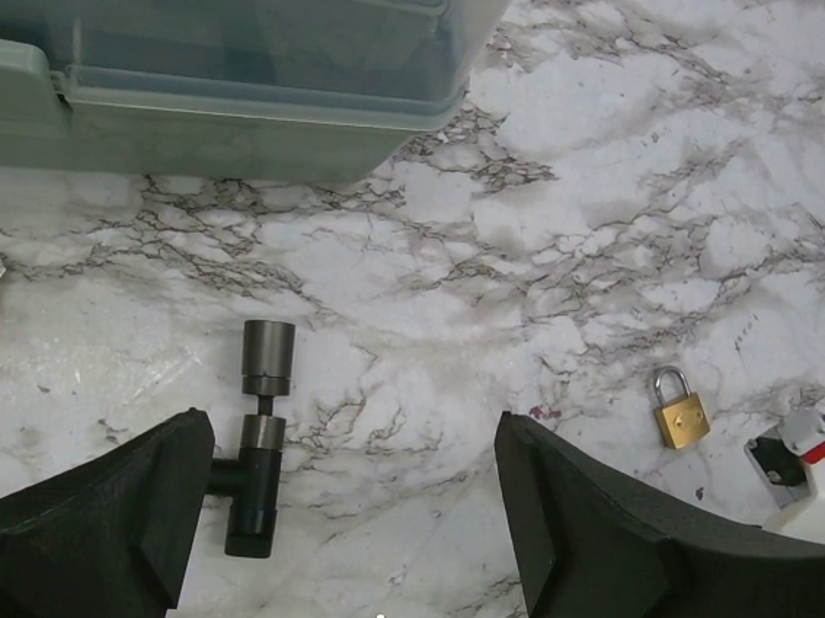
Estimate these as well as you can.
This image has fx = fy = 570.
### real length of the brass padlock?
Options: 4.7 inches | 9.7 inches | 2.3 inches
2.3 inches

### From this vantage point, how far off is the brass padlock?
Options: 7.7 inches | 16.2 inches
16.2 inches

